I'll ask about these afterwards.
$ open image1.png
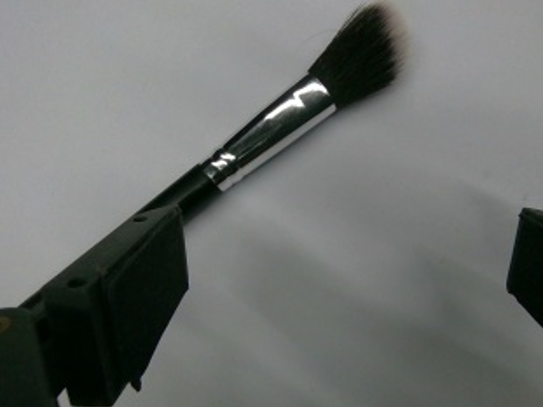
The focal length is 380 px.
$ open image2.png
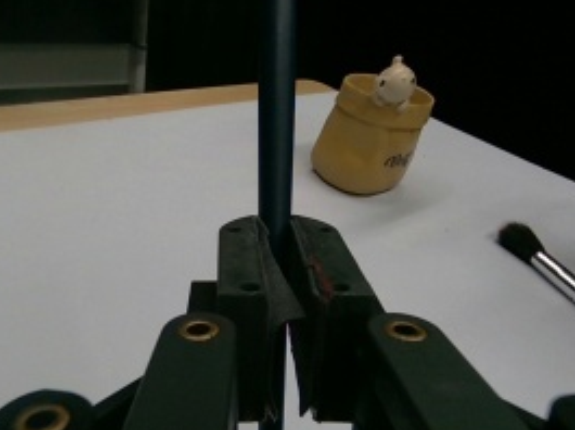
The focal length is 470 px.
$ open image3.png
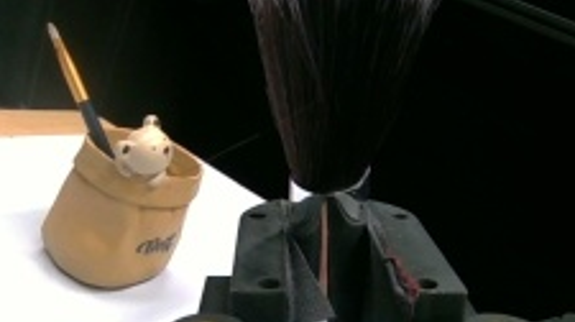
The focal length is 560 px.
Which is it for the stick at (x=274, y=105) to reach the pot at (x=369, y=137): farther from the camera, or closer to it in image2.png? farther
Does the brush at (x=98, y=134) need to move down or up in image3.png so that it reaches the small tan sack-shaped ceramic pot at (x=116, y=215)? down
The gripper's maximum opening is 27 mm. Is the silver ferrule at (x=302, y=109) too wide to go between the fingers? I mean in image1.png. No
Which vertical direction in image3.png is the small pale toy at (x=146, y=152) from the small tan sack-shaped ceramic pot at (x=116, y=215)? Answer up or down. up
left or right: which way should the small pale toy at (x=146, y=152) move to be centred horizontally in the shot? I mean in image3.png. right
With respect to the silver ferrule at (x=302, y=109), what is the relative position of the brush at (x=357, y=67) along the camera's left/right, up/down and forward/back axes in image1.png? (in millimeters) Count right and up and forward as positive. [+17, +13, -1]
